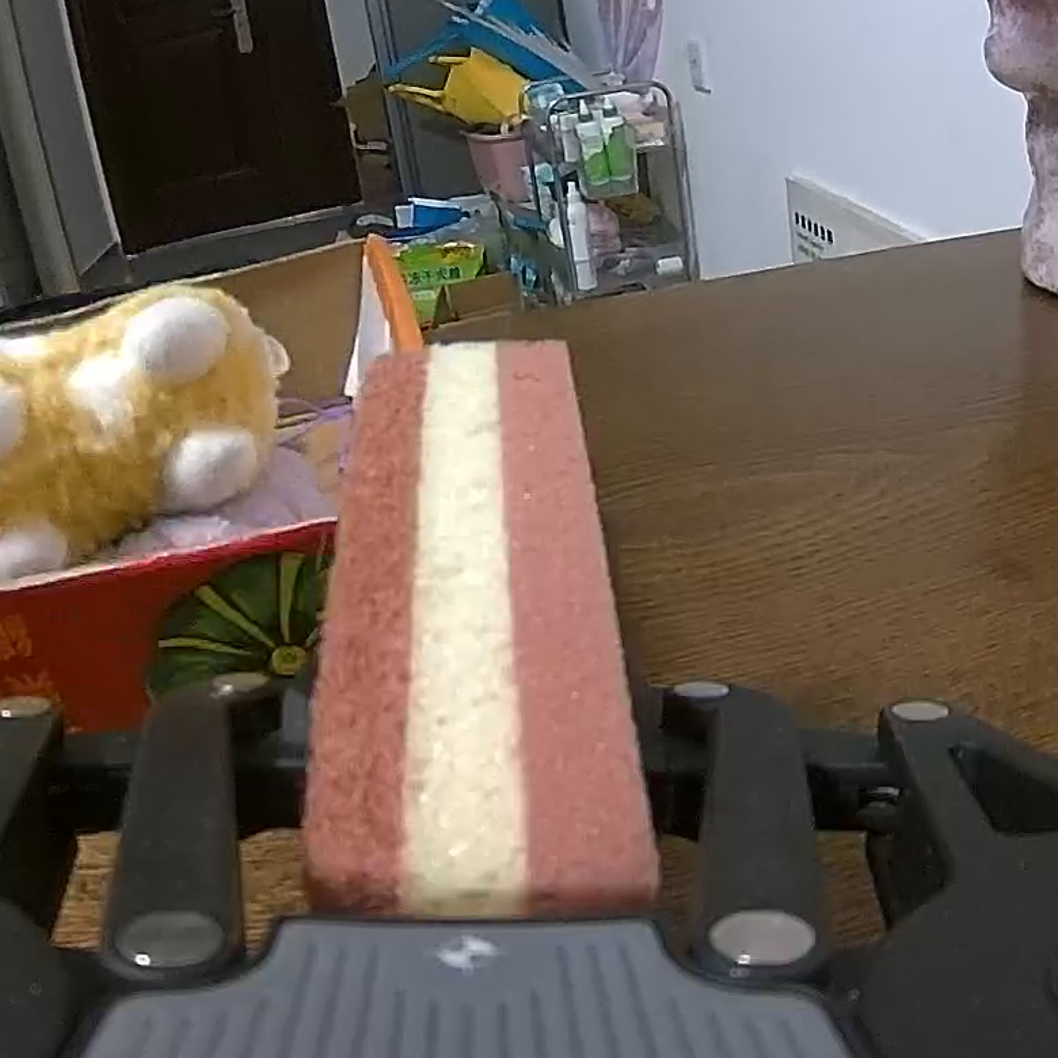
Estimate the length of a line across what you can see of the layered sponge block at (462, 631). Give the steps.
Real span ≈ 2.8 cm
Opposite edges: (325, 637), (616, 626)
Apparent span = √((616 - 325)² + (637 - 626)²) = 291 px
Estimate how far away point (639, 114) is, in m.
1.806
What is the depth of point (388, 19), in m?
2.719
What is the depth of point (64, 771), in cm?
8.7
